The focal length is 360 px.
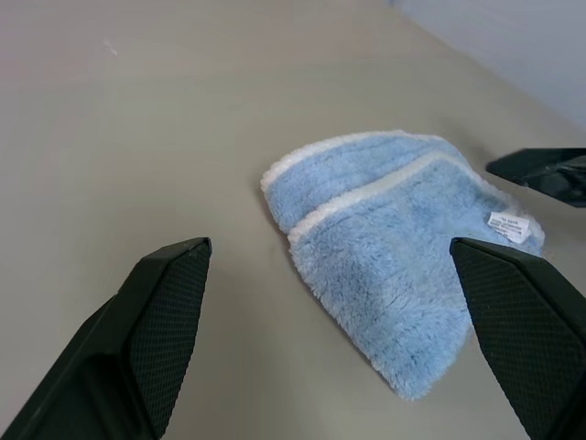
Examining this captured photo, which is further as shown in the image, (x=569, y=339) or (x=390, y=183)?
(x=390, y=183)

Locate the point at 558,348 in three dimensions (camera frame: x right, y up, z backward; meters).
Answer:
(0.046, -0.022, -0.062)

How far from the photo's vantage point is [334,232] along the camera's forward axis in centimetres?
18.4

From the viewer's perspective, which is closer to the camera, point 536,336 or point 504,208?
point 536,336

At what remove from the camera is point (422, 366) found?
16.3 centimetres

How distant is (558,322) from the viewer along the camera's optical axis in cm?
6.1

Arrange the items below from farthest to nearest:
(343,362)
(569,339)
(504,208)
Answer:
(504,208)
(343,362)
(569,339)

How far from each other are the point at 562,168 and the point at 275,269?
0.18 meters

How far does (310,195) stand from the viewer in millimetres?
203

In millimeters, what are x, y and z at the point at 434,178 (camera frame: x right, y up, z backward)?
(93, 28, -239)

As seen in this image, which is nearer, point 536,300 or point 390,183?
point 536,300

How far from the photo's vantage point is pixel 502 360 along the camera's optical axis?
77 millimetres

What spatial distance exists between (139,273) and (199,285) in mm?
22

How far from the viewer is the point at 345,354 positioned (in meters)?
0.17

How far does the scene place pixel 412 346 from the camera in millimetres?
166

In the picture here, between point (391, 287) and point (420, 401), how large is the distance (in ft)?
0.18

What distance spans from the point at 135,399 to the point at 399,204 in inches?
7.06

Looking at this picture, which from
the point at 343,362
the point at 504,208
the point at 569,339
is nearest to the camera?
the point at 569,339

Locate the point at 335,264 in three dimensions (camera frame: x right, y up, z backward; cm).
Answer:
(2.1, -2.1, -17.8)

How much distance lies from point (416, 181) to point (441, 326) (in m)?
0.10

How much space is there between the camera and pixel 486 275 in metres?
0.09

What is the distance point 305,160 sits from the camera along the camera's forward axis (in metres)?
0.21

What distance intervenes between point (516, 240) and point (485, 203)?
0.105ft
